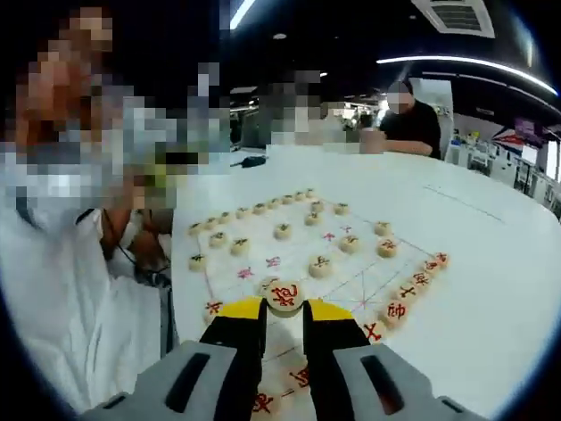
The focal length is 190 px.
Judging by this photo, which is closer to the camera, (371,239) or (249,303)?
(249,303)

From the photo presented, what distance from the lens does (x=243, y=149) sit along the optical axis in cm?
103.6

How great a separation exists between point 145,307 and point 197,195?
0.318 meters

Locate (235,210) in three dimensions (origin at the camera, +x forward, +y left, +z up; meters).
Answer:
(0.361, 0.089, -0.001)

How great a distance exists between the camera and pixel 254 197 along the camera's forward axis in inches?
16.25

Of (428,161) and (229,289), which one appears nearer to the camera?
(229,289)

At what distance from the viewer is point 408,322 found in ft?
0.375

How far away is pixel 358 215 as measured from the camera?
298 mm

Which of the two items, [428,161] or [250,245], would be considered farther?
[428,161]

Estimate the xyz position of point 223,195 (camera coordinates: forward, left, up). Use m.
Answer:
(0.448, 0.140, 0.036)

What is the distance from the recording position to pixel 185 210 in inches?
15.46

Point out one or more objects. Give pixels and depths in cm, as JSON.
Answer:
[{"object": "chessboard", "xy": [302, 263], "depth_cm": 21.0}]

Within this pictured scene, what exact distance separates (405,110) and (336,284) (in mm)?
1194

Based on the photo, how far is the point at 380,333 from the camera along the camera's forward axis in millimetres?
108

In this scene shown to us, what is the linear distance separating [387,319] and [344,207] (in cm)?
21.4

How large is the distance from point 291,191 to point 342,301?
304mm

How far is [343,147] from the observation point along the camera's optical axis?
1.018 m

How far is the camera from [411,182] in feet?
1.405
